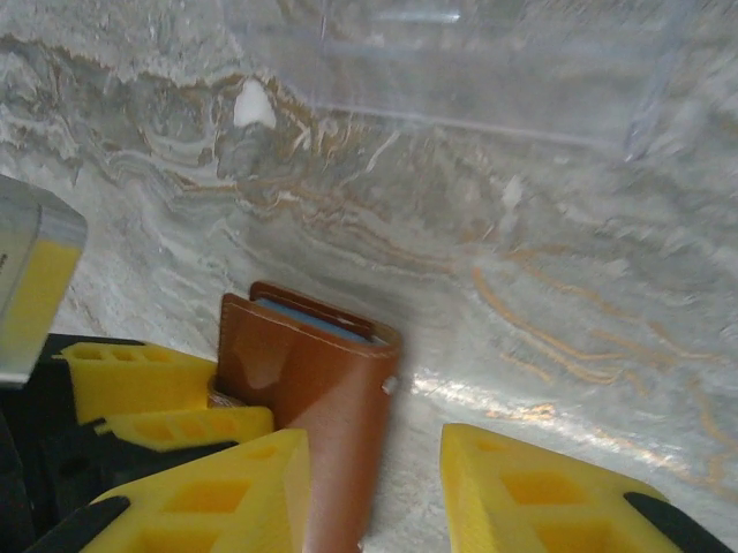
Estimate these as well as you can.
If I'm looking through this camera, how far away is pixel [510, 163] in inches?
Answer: 5.3
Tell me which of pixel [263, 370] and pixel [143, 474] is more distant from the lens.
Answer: pixel [263, 370]
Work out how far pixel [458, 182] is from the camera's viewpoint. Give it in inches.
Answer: 5.6
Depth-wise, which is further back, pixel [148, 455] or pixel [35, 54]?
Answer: pixel [35, 54]
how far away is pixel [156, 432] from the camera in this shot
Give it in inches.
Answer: 5.1
